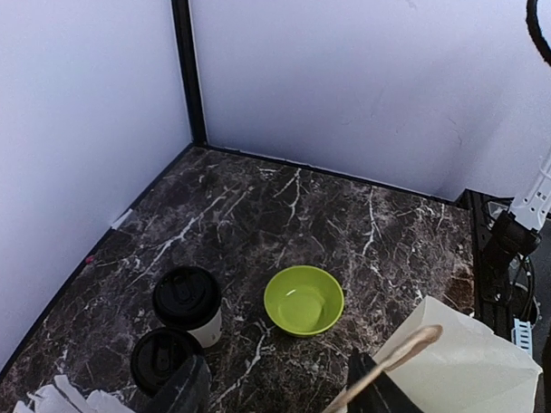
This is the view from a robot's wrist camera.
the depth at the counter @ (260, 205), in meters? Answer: 0.635
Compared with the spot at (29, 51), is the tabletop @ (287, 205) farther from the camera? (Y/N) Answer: Y
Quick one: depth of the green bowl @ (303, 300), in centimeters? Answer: 46.5
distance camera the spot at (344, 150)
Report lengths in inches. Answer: 29.0
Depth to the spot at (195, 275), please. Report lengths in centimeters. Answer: 37.2
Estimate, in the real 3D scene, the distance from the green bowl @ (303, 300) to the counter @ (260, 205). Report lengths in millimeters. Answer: 237
